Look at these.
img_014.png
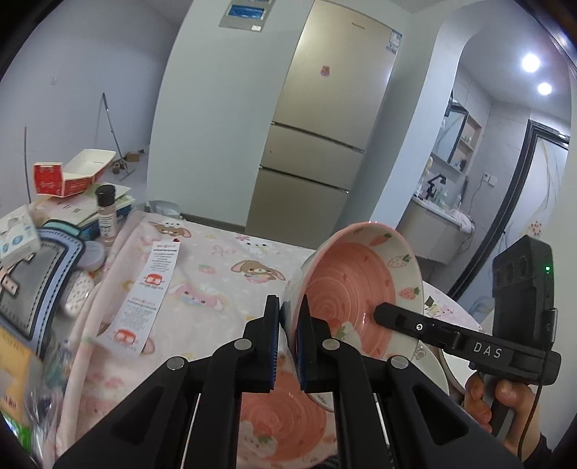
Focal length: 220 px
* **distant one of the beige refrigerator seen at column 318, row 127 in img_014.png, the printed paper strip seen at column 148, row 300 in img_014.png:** beige refrigerator
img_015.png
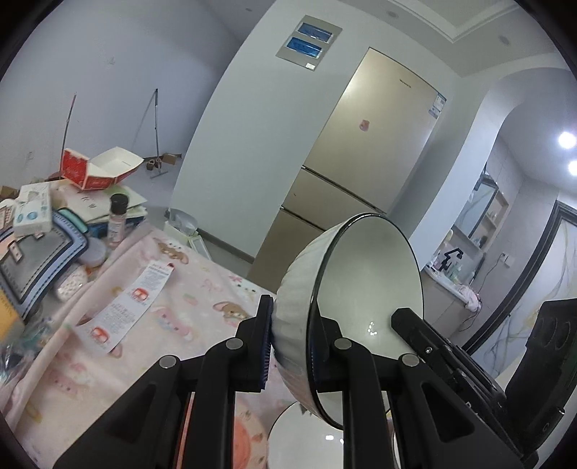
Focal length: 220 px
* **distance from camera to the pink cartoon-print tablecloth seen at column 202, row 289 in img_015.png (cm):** 40
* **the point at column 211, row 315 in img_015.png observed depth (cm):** 36
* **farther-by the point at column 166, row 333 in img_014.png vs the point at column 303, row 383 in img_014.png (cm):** 17
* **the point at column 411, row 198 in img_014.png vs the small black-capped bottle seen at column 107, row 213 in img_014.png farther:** point at column 411, row 198 in img_014.png
